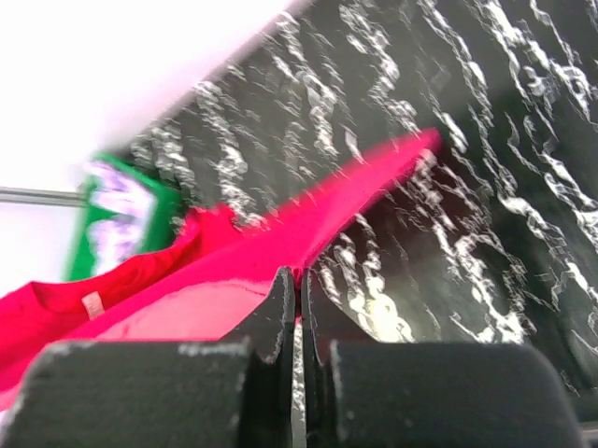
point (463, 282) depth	19.6 inches.
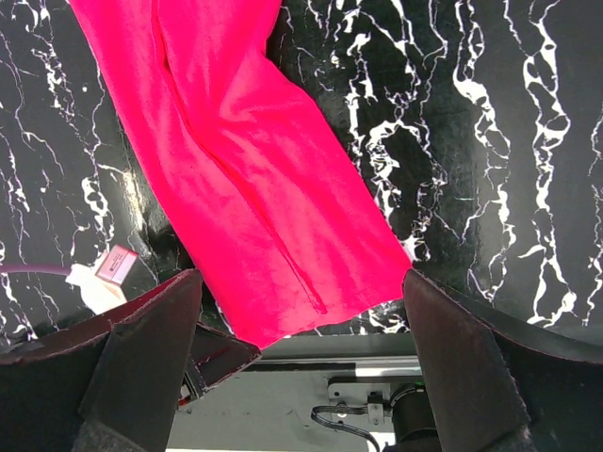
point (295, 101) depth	13.0 inches.
